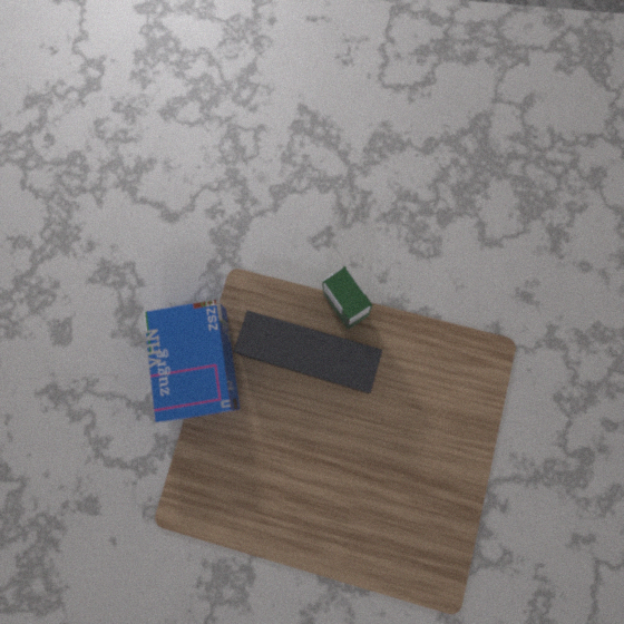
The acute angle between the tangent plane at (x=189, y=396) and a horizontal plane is 0°.
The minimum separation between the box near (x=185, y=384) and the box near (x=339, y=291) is 9.7 centimeters.
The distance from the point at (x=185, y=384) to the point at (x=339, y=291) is 15.8 centimeters.
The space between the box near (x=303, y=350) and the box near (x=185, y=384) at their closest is 0.8 centimeters.
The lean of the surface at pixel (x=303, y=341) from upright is 90°.
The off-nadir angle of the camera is 10°.
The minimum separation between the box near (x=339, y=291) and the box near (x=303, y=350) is 1.4 centimeters.
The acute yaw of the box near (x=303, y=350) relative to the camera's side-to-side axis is 17°.
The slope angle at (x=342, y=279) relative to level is 0°.
